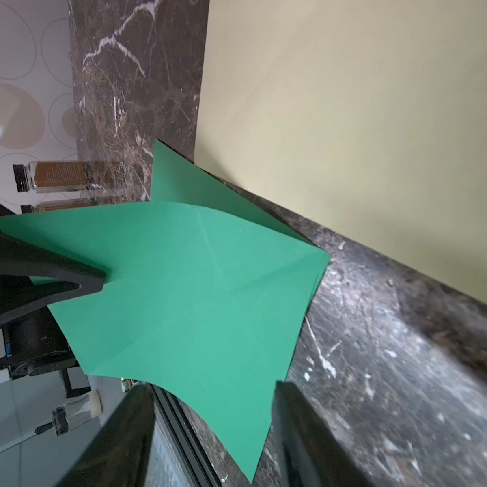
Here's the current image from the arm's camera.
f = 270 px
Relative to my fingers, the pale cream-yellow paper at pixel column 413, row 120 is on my right.
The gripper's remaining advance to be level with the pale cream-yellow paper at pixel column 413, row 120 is 4.0 centimetres.
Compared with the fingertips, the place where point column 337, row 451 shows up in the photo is lower.
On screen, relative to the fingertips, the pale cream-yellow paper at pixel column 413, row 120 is higher.
